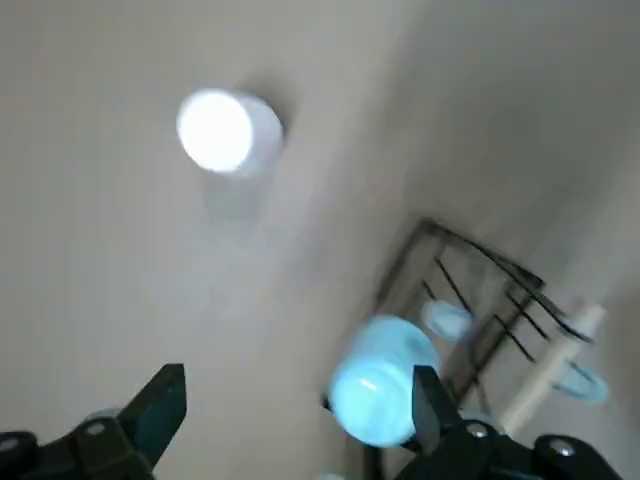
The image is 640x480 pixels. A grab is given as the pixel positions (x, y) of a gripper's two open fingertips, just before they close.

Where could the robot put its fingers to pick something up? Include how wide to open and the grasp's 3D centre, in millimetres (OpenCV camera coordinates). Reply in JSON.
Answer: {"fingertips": [[225, 183], [239, 81]], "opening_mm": 81, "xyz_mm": [-72, -90, 312]}

